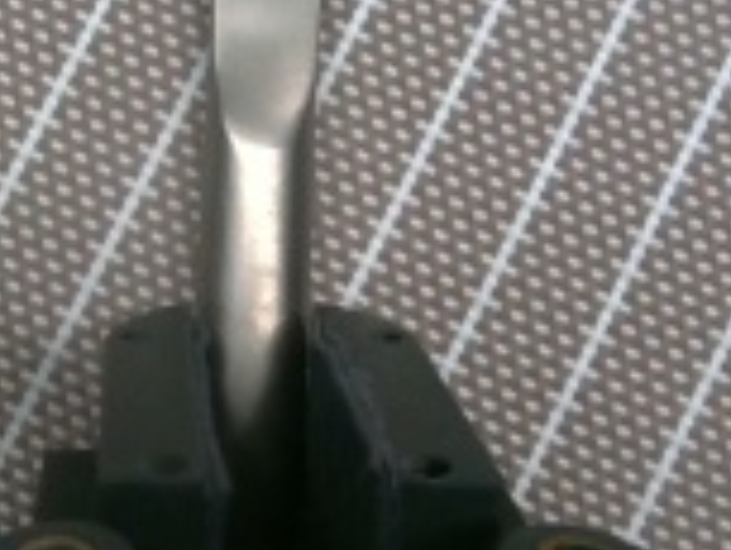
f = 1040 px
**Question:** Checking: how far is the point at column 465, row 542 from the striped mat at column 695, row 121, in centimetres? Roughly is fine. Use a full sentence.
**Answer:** distance from the point at column 465, row 542 to the striped mat at column 695, row 121 is roughly 6 cm

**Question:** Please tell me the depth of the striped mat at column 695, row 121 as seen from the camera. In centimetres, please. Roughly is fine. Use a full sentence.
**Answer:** From the viewpoint of this photo, the striped mat at column 695, row 121 is 12 cm away.

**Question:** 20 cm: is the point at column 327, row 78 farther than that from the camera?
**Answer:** No

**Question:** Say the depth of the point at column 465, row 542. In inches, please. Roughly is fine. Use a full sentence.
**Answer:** The point at column 465, row 542 is at a depth of 3 in.

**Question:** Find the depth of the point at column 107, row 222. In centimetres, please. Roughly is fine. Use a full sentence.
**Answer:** Seen from the camera, the point at column 107, row 222 lies at a depth of 11 cm.

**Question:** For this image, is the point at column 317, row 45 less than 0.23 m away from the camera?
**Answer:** Yes

